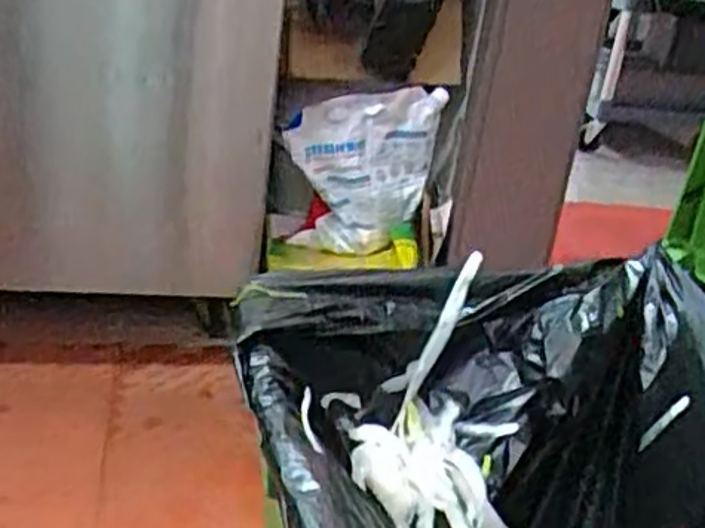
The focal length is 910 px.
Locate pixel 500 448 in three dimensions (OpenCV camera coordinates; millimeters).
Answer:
(105, 131, 642)

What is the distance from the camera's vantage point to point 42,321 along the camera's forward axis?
5.313 feet

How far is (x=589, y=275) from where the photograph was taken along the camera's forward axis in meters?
0.673

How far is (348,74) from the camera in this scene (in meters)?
1.682

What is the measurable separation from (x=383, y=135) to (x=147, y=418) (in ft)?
2.069

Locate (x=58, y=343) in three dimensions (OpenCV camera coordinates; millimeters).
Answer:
(-535, 145, 1643)

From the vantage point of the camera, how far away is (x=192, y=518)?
3.937 ft

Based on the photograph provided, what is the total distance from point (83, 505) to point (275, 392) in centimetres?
83.8

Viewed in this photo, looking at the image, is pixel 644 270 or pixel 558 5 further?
pixel 558 5

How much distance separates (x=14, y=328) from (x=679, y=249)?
128.1 centimetres

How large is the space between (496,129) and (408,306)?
0.985 m

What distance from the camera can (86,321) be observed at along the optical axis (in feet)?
5.316

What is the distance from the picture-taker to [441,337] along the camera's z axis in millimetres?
644

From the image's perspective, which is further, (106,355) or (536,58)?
(106,355)

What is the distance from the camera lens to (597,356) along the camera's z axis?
0.653 meters

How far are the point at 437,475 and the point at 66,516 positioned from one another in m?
0.727

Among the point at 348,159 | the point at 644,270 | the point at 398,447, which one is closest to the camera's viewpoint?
the point at 398,447

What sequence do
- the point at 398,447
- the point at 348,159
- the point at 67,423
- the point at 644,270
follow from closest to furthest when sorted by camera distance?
the point at 398,447 → the point at 644,270 → the point at 67,423 → the point at 348,159

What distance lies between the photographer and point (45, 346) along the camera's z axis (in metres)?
1.653

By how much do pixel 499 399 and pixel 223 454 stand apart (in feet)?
2.506

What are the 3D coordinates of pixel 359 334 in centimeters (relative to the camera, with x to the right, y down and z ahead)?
(0.5, 4.6, 59.6)

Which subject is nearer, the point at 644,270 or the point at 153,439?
the point at 644,270

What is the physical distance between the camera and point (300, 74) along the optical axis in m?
1.630
